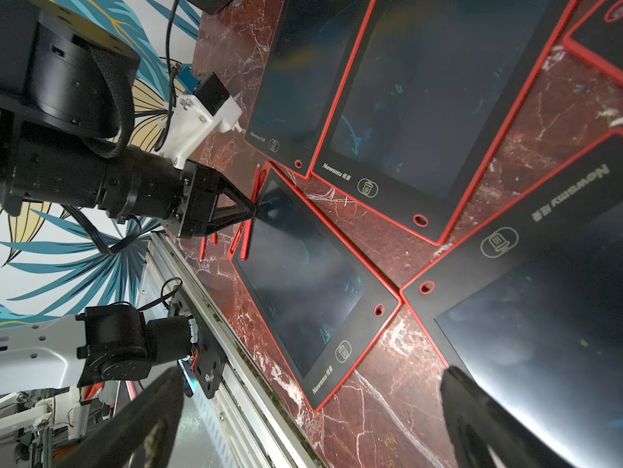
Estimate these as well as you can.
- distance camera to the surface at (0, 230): 0.46 metres
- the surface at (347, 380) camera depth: 0.24 metres
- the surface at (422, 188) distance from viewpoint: 0.19 metres
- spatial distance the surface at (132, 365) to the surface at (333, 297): 0.29 metres
